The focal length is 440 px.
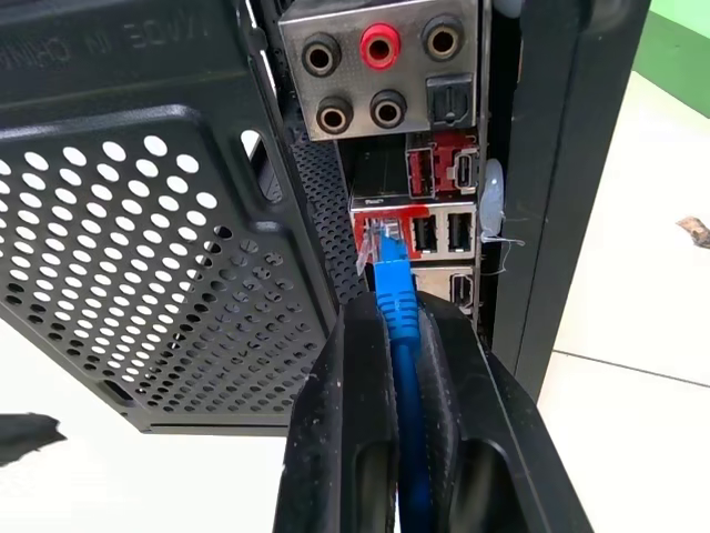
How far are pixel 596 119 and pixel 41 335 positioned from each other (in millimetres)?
192

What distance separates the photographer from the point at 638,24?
76 millimetres

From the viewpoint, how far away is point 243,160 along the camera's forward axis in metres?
0.11

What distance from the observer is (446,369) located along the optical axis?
0.07 m

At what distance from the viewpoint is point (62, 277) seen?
14.0cm

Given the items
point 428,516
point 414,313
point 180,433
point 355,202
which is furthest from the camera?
point 180,433

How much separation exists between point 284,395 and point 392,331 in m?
0.11

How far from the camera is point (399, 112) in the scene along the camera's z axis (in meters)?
0.09

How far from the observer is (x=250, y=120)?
0.10 meters

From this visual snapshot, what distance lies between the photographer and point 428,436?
70 mm

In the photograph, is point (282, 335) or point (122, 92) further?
point (282, 335)

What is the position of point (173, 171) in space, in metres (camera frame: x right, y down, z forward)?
(-0.043, -0.023, 0.107)

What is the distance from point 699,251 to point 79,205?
0.945ft

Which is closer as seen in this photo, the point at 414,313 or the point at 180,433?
the point at 414,313

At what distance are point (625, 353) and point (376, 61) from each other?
19.1 centimetres

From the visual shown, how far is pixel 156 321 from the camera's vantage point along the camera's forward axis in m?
0.15

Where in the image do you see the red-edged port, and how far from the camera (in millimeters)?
(374, 224), 116 millimeters

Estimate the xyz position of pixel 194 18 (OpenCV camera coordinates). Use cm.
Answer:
(-2.9, -4.6, 8.1)

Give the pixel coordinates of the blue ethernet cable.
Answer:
(396, 299)
